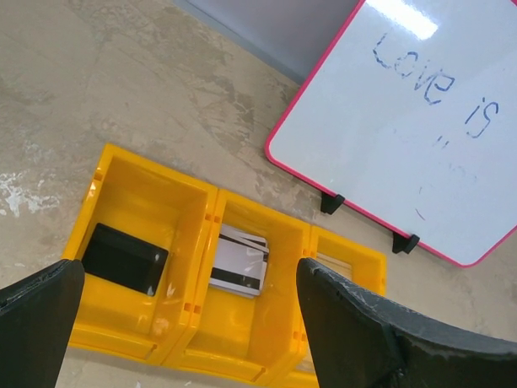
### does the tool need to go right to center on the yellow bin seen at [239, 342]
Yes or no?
yes

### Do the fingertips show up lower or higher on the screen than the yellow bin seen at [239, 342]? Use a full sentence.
In the photo, the fingertips appear higher than the yellow bin seen at [239, 342].

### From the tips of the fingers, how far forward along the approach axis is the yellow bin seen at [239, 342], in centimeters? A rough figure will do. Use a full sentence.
Along the gripper's pointing direction, the yellow bin seen at [239, 342] lies ahead of the fingertips by 9 centimeters.

